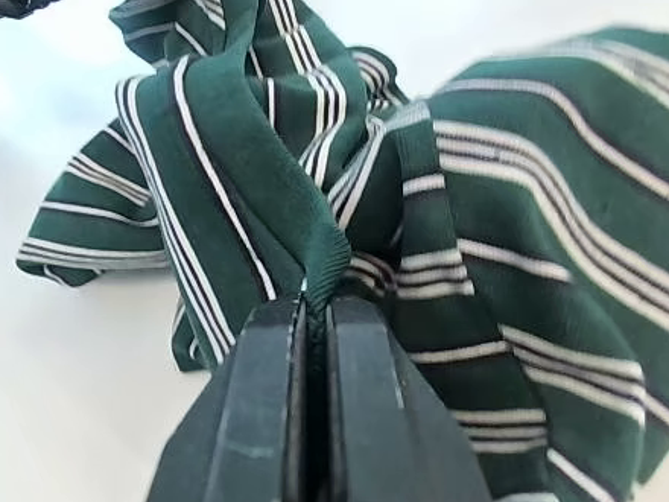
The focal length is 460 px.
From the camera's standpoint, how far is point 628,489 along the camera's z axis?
88 mm

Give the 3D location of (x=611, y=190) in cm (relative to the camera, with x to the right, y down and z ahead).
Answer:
(6.0, -1.3, 10.6)

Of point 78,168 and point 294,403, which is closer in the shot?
point 294,403

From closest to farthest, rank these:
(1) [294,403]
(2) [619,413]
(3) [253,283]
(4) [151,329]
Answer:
(1) [294,403] → (2) [619,413] → (3) [253,283] → (4) [151,329]

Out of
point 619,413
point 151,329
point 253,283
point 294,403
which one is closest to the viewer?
point 294,403

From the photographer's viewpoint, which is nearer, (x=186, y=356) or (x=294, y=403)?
(x=294, y=403)

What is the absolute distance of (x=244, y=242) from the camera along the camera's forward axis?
0.408 feet

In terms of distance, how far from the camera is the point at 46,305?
8.34 inches

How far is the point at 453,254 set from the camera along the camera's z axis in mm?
100

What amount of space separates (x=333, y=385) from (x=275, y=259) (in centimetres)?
5.8

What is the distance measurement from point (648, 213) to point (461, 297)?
0.044m

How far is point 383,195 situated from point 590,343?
0.052m

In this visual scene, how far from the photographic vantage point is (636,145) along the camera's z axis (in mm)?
106

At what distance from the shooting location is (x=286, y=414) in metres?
0.060

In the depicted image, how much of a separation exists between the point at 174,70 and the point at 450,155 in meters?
0.097

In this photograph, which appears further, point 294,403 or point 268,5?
point 268,5

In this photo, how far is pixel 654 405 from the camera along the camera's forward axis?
9.7 centimetres

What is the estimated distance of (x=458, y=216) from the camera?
0.101m

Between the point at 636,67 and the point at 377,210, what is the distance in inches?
2.47

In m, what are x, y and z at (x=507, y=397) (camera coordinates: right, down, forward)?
(0.035, 0.030, 0.094)

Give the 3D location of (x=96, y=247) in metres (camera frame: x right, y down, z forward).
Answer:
(-0.100, -0.002, 0.189)

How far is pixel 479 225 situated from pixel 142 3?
0.188 metres

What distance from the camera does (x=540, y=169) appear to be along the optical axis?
0.101m
